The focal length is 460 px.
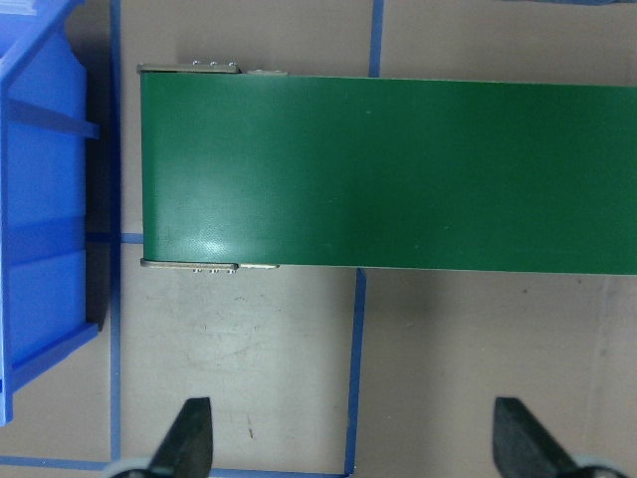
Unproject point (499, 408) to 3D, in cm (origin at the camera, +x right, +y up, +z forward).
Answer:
(5.4, -5.1, 14.1)

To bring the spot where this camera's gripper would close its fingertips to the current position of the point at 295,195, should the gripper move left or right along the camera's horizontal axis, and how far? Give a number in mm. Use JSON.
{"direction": "left", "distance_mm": 34}

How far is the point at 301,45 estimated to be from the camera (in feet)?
1.396

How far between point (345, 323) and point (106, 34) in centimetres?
35.3

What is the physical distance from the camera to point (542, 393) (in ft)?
1.526

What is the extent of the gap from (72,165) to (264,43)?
0.670 ft

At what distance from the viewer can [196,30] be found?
0.424m

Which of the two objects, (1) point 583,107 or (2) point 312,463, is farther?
(2) point 312,463

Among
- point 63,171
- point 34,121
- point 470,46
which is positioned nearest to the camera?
point 34,121

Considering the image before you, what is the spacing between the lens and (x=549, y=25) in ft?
1.388

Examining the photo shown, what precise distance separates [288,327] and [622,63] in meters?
0.402

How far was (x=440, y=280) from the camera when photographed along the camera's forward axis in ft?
1.481

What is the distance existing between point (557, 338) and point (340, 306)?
21.8cm

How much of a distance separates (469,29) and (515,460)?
39.9cm

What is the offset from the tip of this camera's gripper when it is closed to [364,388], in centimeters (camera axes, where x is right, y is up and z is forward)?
(3.1, -9.1, 30.4)

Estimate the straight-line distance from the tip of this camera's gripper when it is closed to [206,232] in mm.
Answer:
250

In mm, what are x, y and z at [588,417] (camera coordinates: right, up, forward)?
(272, -180, 468)

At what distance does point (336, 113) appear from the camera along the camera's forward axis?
14.46 inches

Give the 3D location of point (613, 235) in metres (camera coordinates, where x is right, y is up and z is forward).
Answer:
(0.240, 0.004, 0.379)

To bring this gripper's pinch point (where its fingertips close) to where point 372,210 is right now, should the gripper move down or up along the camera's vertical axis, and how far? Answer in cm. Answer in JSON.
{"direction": "up", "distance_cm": 8.2}

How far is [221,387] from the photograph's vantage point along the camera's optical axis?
0.464m

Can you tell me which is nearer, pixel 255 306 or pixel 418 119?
pixel 418 119

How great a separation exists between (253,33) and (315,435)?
1.299ft

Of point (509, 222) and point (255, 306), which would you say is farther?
point (255, 306)

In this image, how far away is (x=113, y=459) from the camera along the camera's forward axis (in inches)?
18.65

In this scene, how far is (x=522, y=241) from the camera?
14.89 inches

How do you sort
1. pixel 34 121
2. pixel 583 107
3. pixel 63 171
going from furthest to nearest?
pixel 63 171, pixel 583 107, pixel 34 121
